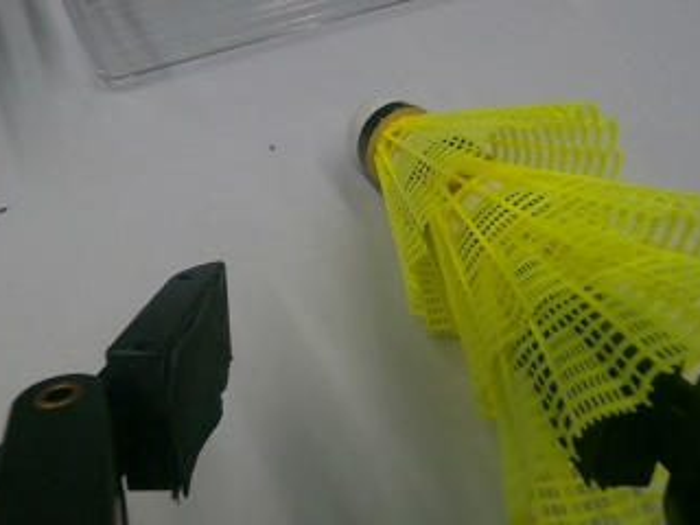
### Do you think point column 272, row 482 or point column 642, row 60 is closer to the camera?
point column 272, row 482

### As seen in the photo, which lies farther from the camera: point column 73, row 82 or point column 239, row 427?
point column 73, row 82

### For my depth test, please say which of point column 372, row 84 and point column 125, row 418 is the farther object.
point column 372, row 84

